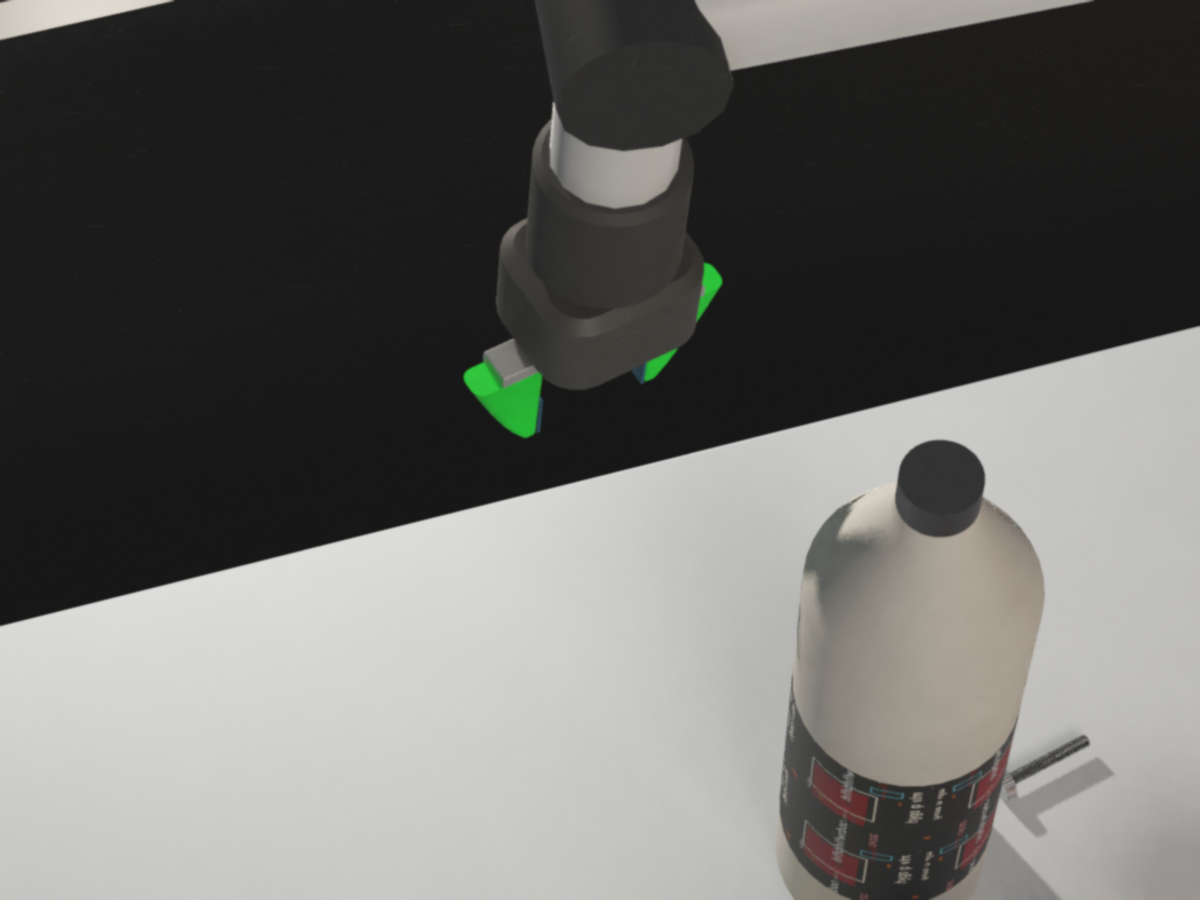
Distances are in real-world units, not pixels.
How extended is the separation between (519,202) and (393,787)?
1.285ft

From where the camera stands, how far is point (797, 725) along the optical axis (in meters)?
1.29

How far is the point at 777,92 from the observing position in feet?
5.58

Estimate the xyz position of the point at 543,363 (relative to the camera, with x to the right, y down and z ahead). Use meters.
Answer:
(-0.020, -0.031, 1.194)

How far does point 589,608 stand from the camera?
148.1 cm

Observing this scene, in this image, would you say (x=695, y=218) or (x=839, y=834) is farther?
(x=695, y=218)

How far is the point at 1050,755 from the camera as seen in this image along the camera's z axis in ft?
4.70

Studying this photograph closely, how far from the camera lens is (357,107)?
1.61 m

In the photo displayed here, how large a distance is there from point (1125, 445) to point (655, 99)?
20.21 inches

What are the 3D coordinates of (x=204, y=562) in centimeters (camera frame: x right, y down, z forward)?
(-22.7, 6.5, 193.4)

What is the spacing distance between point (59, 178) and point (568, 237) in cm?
51.5

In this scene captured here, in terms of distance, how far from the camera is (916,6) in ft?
3.50

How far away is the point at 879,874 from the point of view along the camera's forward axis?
1339 mm

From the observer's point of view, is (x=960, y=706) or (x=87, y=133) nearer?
(x=960, y=706)

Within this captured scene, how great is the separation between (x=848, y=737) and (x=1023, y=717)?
0.22 metres

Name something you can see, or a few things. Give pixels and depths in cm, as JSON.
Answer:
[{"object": "bottle", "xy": [906, 686], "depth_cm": 119.9}]

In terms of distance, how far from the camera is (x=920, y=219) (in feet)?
6.04

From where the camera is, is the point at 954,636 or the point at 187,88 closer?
the point at 954,636
